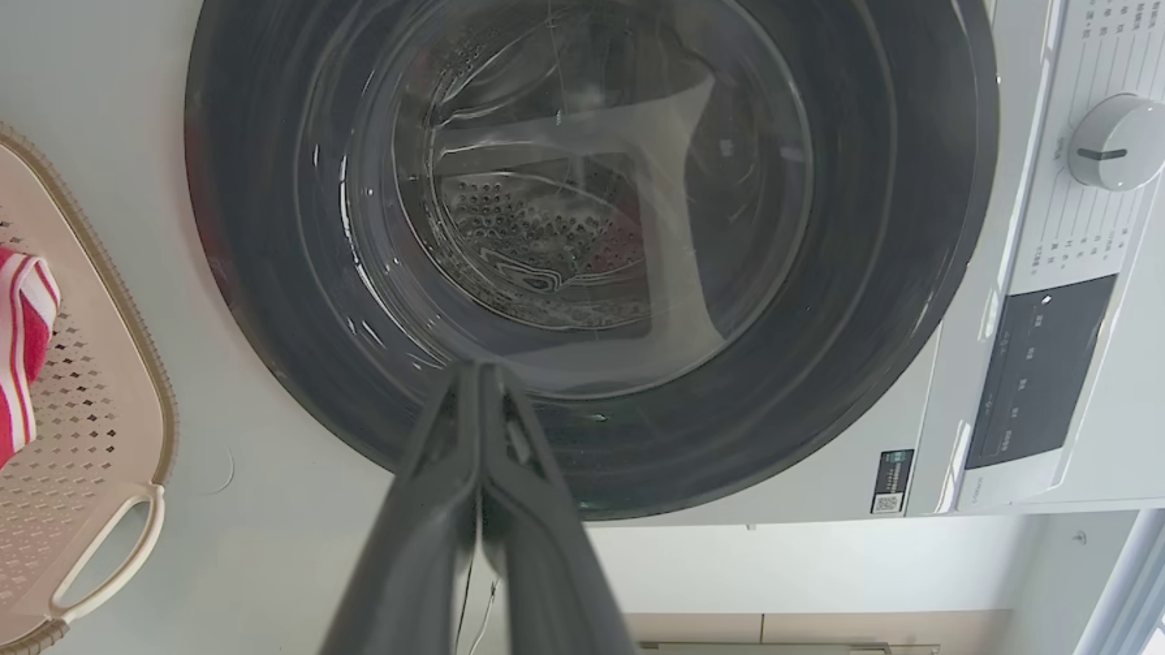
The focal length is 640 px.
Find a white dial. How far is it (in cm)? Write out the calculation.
Location: (1127, 129)
Opposite edges: (1109, 189), (1137, 96)
Span in the image = √((1137 - 1109)² + (189 - 96)²) = 97 px
Real span ≈ 5.2 cm
Depth = focal length × real span / span in the image = 640 × 5.2 / 97 = 34.3 cm
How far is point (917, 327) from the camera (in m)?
0.37
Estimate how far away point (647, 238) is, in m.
0.43
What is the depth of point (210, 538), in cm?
57.2
